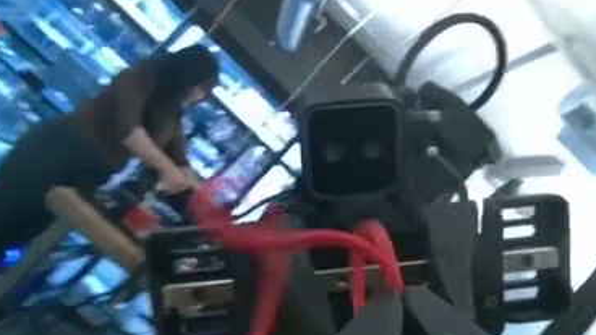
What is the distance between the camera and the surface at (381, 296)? 0.097 metres.
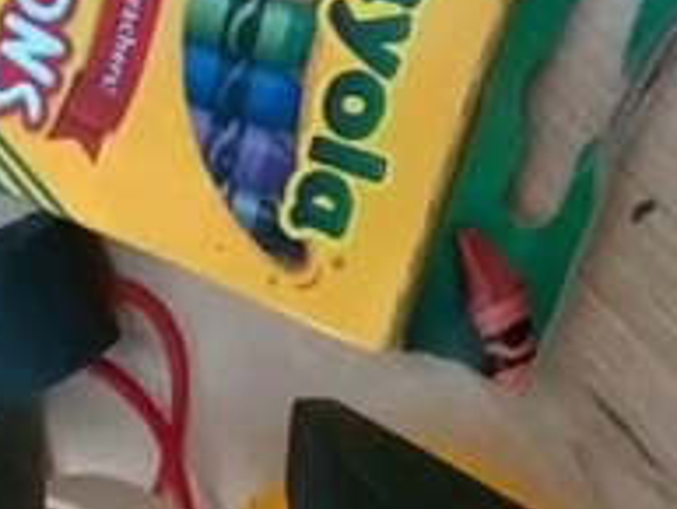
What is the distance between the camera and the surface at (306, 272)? 0.141 metres.
